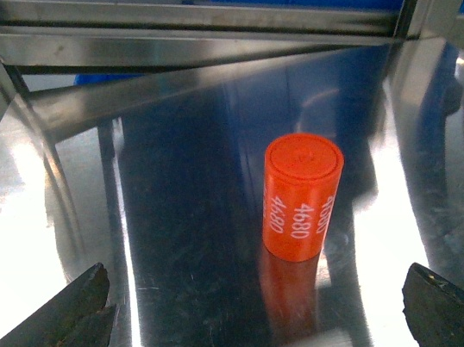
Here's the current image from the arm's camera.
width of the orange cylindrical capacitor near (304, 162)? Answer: 45 mm
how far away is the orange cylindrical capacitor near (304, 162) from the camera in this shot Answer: 218 mm
